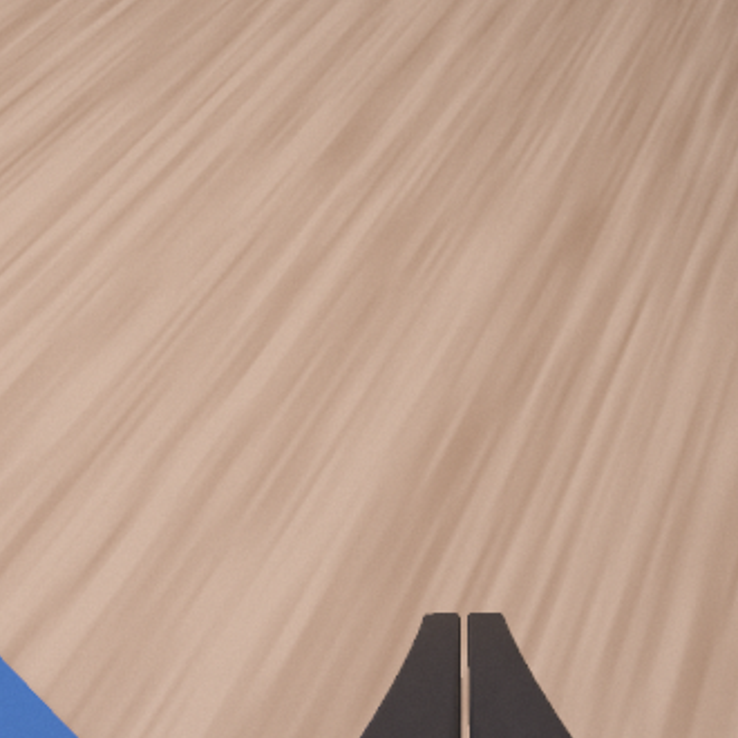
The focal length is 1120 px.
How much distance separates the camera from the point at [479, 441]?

About 0.304 m.

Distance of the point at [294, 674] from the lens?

0.260 m or so.

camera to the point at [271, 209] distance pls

It's about 0.358 m away.

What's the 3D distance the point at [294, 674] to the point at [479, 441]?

Just about 0.080 m.

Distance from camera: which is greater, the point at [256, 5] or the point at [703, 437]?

Farther: the point at [256, 5]

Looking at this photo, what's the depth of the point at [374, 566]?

It's 0.278 m away.

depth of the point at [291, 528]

It's about 0.284 m away.

